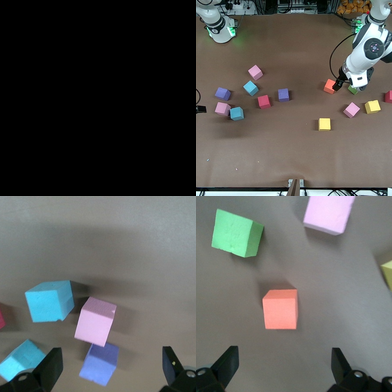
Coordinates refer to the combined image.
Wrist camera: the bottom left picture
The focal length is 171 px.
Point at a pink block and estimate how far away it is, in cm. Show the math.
Location: (94, 320)
Edges: (88, 342), (101, 300)
Size in pixels = √((101 − 88)² + (342 − 300)²) = 44 px
Physical size ≈ 8.4 cm
Distance from the camera = focal length × physical size ÷ size in pixels = 171 × 8.4 ÷ 44 = 32.6 cm
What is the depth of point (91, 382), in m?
0.424
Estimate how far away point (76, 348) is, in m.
0.396
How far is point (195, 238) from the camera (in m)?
0.304
